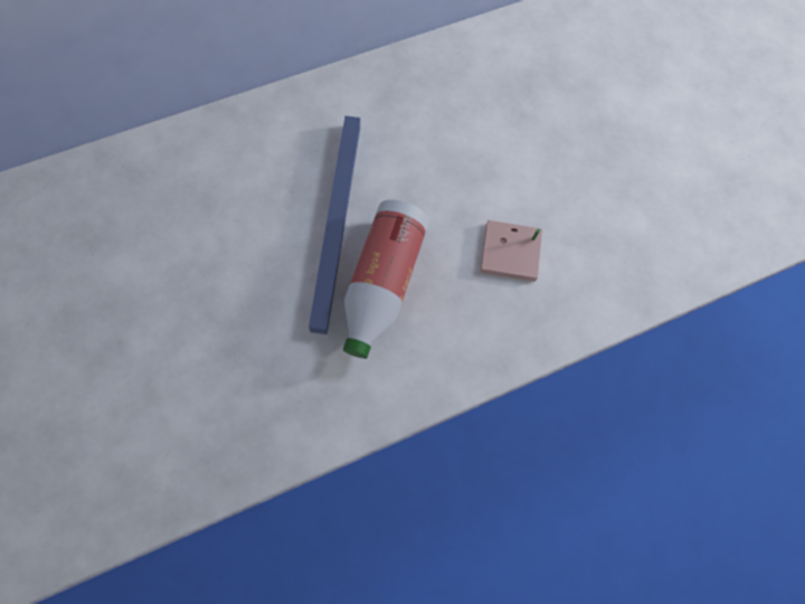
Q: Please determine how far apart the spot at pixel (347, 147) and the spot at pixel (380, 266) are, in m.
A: Roughly 0.188 m.
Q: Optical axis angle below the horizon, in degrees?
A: Roughly 71 degrees.
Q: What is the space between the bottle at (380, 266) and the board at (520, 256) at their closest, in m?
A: Roughly 0.074 m.
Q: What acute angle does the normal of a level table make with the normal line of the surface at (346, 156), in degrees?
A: Roughly 0 degrees.
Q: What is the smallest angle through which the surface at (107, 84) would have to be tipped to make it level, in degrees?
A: Roughly 90 degrees.
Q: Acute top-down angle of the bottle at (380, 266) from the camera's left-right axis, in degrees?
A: Roughly 72 degrees.
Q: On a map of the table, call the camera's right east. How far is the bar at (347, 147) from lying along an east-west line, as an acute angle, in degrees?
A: Roughly 83 degrees.
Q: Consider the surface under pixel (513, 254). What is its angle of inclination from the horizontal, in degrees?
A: Roughly 0 degrees.
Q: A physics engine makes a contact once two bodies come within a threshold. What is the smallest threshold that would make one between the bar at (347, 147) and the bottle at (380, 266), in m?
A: Roughly 0.017 m.
